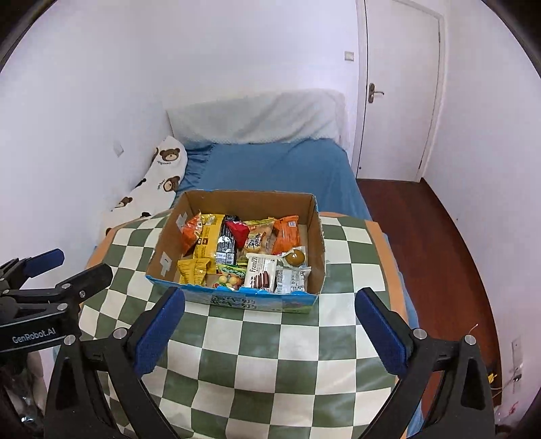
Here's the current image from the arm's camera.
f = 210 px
**Given the spot at pixel (236, 397) and the spot at pixel (420, 142), return the one closer to the camera.**
the spot at pixel (236, 397)

**distance from camera to the spot at pixel (197, 104)?**
59.6 inches

**Camera distance of the spot at pixel (278, 402)?**
11.7 inches

